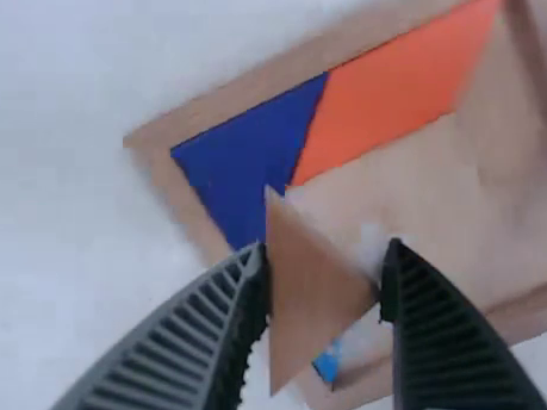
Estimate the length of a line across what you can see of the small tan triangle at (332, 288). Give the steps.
Real size ≈ 2.4 cm
Edges: (272, 290), (373, 287)
Apparent size = √((373 − 272)² + (290 − 287)²) = 101 px
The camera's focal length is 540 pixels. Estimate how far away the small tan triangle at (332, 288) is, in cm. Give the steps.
Depth = focal length × real size / apparent size = 540 × 2.4 / 101 = 12.8 cm
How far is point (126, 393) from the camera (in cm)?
8.4
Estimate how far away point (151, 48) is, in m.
0.152
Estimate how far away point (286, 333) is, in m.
0.125
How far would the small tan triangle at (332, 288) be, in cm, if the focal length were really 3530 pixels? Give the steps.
Depth = focal length × real size / apparent size = 3530 × 2.4 / 101 = 83.9 cm
